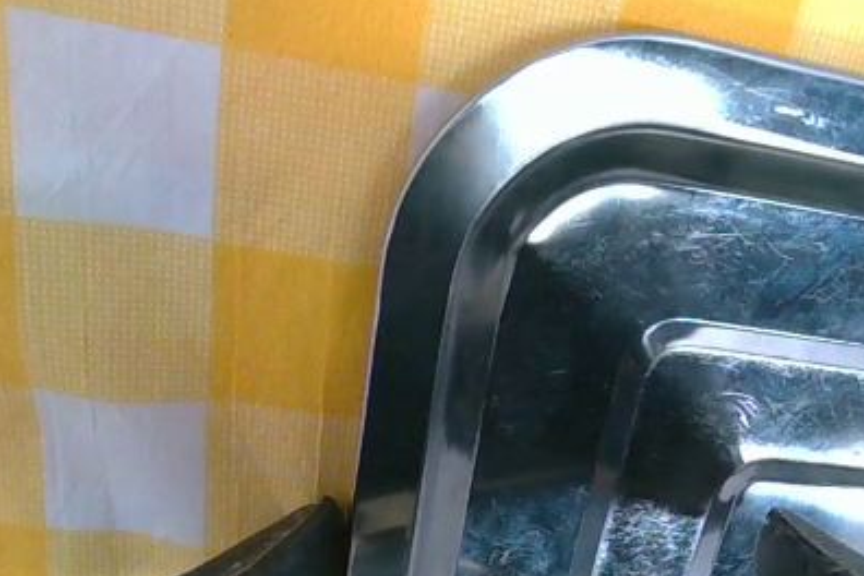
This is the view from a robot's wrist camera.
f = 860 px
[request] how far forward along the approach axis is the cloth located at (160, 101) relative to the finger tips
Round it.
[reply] roughly 2 cm
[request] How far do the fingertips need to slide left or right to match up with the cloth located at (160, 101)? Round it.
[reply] 5 cm to the left
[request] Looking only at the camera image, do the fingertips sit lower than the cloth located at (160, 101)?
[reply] yes
